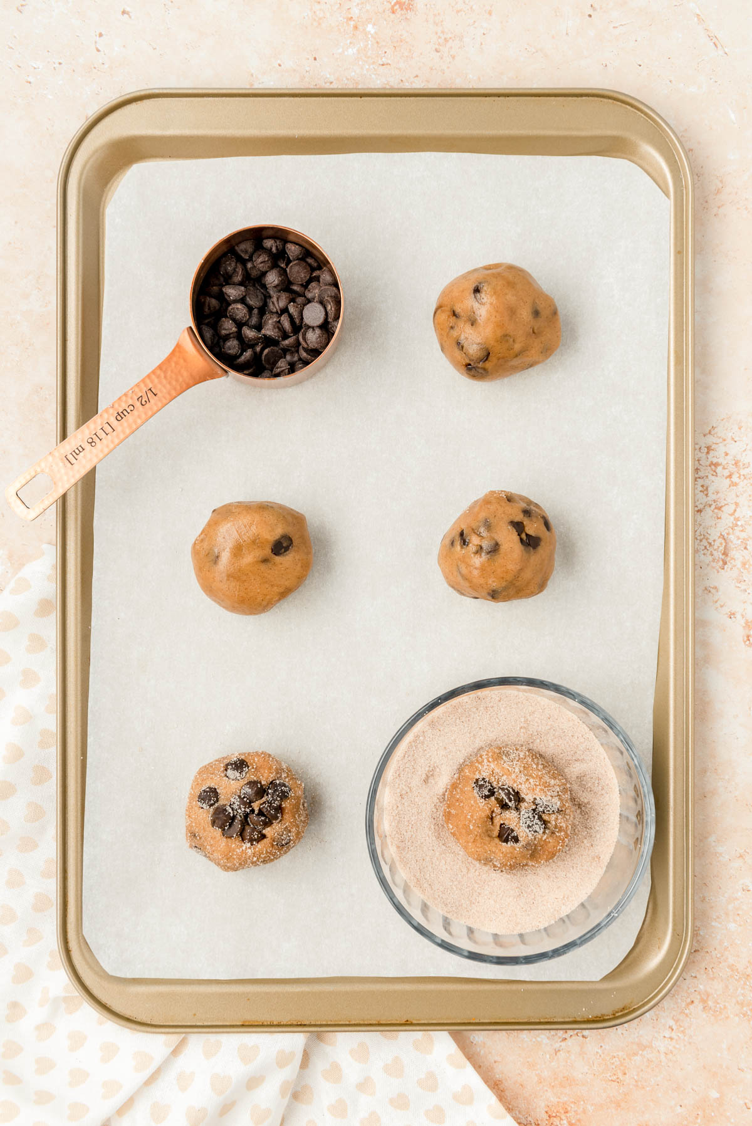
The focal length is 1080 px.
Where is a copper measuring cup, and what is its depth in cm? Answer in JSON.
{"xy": [161, 385], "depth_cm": 48.2}
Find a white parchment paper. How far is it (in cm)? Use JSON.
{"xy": [365, 536], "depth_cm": 50.6}
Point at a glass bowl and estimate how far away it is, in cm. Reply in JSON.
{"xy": [605, 888], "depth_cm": 47.2}
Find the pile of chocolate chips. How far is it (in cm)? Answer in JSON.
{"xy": [268, 307], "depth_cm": 48.3}
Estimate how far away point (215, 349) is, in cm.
48.1
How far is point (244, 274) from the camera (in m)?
0.482
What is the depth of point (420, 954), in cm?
49.7
